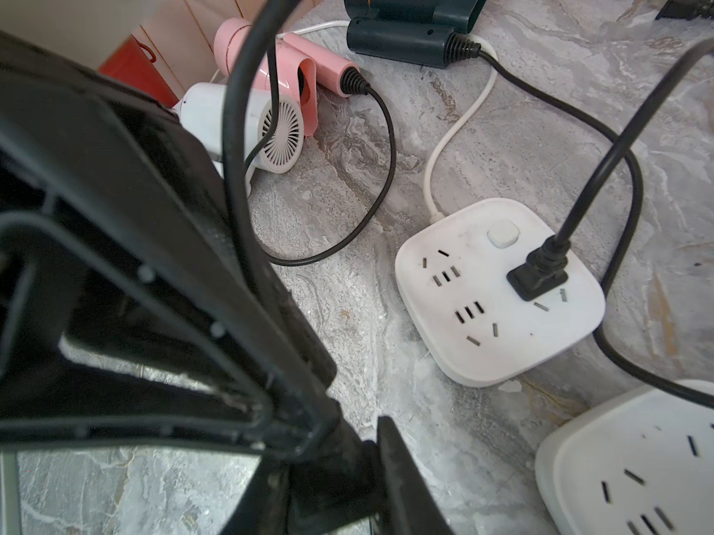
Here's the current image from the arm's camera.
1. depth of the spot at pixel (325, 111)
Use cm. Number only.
33
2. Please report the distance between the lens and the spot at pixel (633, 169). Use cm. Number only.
23
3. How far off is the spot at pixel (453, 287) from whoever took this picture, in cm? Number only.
19
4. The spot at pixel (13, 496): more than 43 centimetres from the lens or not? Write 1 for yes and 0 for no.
0
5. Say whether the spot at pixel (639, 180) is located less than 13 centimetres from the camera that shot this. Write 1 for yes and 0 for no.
0
